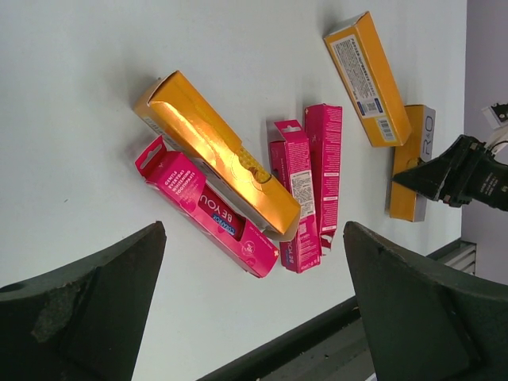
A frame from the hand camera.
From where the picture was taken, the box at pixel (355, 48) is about 15.3 inches away.
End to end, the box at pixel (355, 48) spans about 7.3 inches.
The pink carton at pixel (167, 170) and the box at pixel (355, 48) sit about 11.3 inches from each other.
